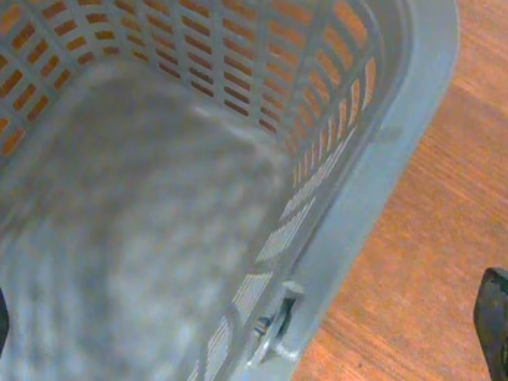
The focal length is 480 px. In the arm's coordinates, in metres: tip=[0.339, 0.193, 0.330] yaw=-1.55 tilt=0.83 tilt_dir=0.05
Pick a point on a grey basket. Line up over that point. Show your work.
Grey basket: pixel (114, 56)
Spot straight below the gripper: (248, 305)
Error right in the image ≈ -0.138 m
Error up in the image ≈ 0.231 m
Image right, in the arm's axes = (cos(yaw), sin(yaw)) = (cos(-1.55), sin(-1.55)) = (0.021, -1.000)
Image up, in the arm's axes = (-sin(yaw), cos(yaw)) = (1.000, 0.021)
Move = error right × image right + error up × image up = -0.138 × (0.021, -1.000) + 0.231 × (1.000, 0.021) = (0.228, 0.143) m
Target = tip + move = (0.339, 0.193) + (0.228, 0.143) = (0.567, 0.336) m
Length of the move = √(0.228² + 0.143²) = 0.269 m
Lined up before the move (within 0.02 m)? 0.269 ≥ 0.02, so no
